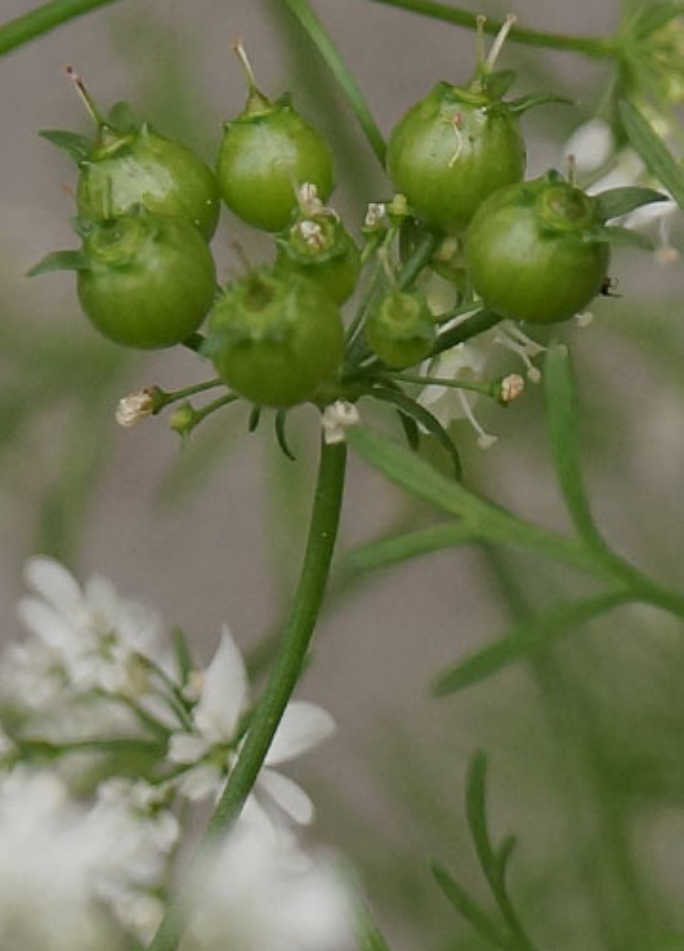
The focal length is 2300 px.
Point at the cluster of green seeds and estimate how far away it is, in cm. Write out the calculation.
Position in the image: (314, 246)
Edges: (35, 269), (605, 217)
Span in the image = √((605 − 35)² + (269 − 217)²) = 572 px
True span ≈ 1.8 cm
Distance = focal length × true span / span in the image = 2300 × 1.8 / 572 = 7.2 cm
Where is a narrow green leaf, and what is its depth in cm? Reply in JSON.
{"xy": [466, 503], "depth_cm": 7.7}
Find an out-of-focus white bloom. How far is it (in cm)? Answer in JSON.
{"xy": [227, 737], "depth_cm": 8.9}
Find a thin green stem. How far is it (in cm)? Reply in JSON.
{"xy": [401, 284], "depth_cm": 7.3}
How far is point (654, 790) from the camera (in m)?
0.11
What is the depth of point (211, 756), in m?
0.09
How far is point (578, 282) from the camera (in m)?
0.07
